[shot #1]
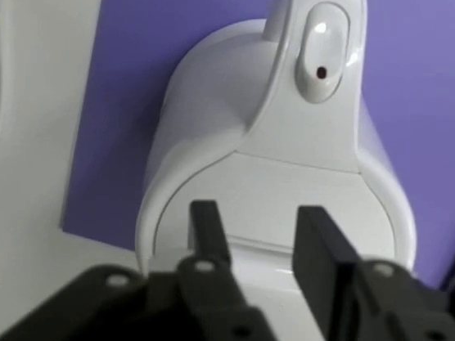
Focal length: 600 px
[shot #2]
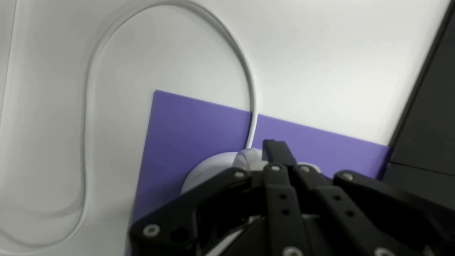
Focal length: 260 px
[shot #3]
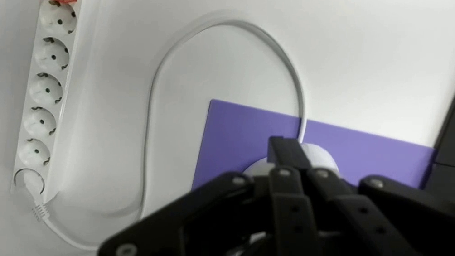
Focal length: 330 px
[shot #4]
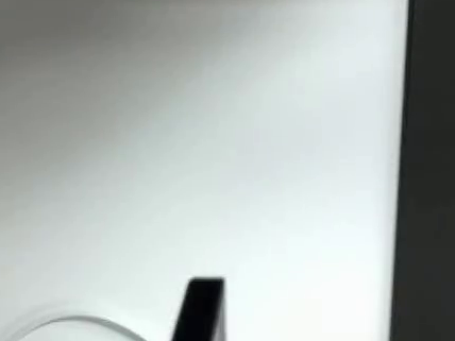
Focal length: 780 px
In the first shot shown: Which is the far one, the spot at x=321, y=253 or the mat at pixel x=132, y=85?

The mat at pixel x=132, y=85.

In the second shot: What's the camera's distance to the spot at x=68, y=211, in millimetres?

346 mm.

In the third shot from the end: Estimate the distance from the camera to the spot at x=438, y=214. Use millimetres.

95 mm.

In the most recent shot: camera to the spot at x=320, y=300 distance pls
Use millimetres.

674 mm.

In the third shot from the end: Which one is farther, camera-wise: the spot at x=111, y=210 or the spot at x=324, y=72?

The spot at x=111, y=210.

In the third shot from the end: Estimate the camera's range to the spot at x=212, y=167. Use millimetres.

311 mm.

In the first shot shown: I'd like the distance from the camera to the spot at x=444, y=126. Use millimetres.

425 mm.

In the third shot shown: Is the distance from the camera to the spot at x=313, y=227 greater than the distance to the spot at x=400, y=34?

No.

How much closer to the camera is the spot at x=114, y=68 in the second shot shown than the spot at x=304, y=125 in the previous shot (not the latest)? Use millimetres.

125 mm.

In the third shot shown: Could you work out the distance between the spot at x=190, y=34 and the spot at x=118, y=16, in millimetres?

89 mm.

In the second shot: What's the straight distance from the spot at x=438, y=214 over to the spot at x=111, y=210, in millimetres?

349 mm.

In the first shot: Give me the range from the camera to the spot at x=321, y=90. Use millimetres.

224 mm.

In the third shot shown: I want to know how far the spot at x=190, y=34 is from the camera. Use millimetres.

395 mm.

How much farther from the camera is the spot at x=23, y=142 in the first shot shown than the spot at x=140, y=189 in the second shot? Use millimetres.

108 mm.

